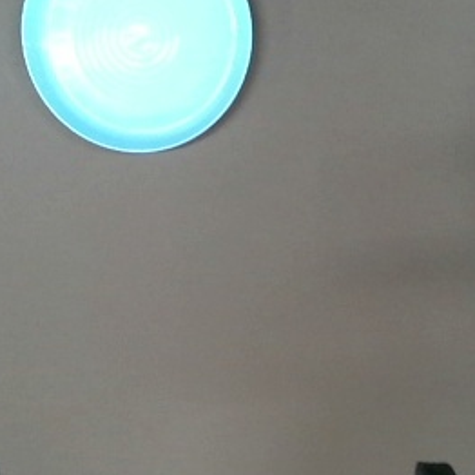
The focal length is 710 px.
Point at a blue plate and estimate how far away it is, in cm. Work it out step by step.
Location: (138, 20)
Opposite edges: (22, 32), (251, 32)
Size in the image = 251 - 22 = 229 px
True size ~ 18.4 cm
Distance from the camera = focal length * true size / size in the image = 710 * 18.4 / 229 = 57.0 cm
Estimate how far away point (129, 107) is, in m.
0.582
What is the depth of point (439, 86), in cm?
57.5
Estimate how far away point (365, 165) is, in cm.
59.1
